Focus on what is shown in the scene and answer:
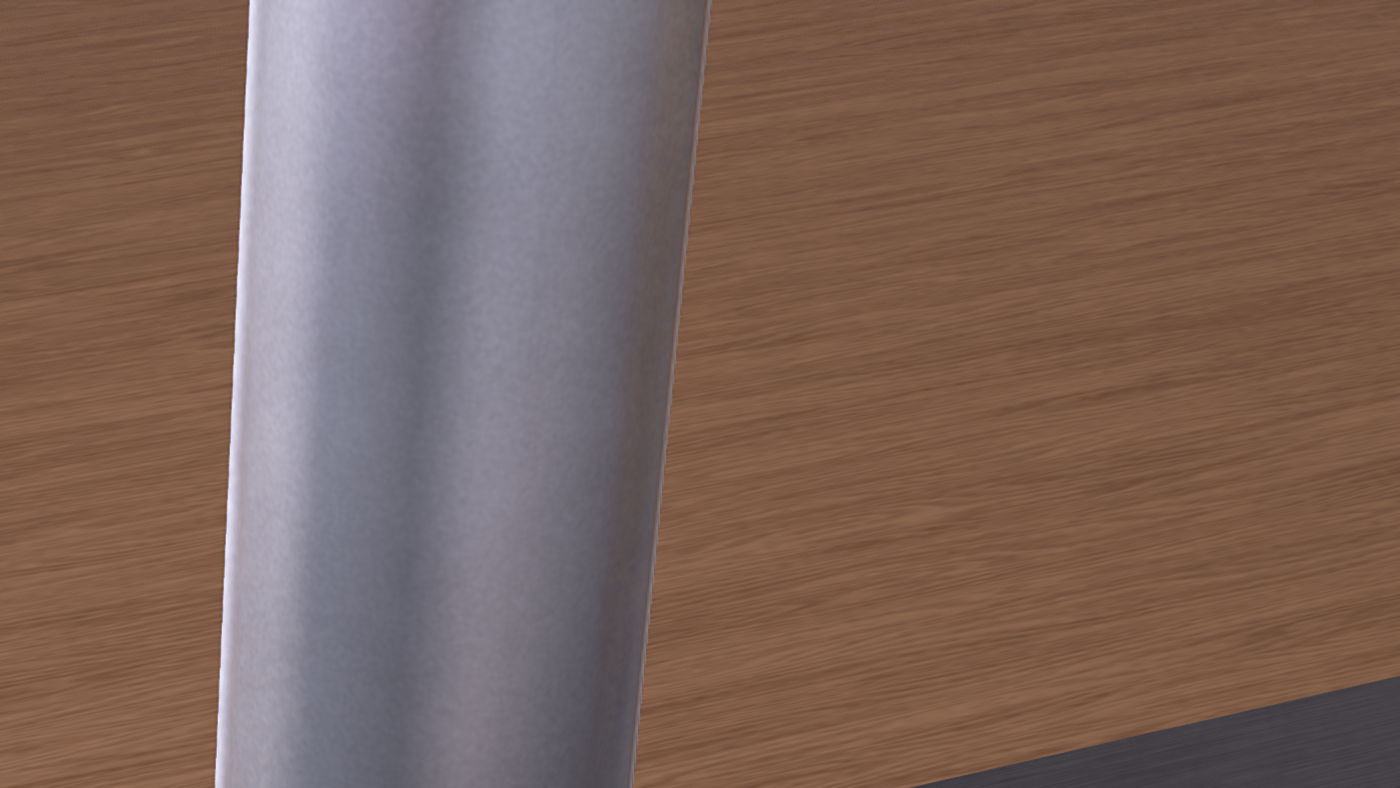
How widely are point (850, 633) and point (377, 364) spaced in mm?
1889

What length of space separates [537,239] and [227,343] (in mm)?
2440

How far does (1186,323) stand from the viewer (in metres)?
2.633

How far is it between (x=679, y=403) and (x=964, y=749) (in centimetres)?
62.4

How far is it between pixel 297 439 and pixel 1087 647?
74.06 inches

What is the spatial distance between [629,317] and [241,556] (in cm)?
5.2

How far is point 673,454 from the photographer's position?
2420 mm

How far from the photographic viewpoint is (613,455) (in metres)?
0.278

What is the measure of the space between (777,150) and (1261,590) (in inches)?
42.26

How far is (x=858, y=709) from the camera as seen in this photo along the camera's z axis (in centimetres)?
204.2

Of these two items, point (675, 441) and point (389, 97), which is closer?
point (389, 97)

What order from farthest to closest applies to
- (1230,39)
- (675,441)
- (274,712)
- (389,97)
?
(1230,39), (675,441), (274,712), (389,97)

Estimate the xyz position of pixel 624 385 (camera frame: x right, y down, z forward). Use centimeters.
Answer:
(-0.8, -0.1, 27.6)

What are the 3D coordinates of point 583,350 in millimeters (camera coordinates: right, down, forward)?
(-12, -5, 271)

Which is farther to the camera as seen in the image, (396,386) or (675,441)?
(675,441)

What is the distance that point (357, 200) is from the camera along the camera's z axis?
263 millimetres

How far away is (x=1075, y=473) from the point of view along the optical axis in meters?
2.366

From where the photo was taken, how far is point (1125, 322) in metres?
2.639

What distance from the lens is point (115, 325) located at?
2704 millimetres

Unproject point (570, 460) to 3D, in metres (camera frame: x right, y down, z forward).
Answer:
(-0.014, 0.007, 0.274)

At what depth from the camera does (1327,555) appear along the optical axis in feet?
7.303

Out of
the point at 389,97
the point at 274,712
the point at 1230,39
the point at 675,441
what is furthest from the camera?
the point at 1230,39
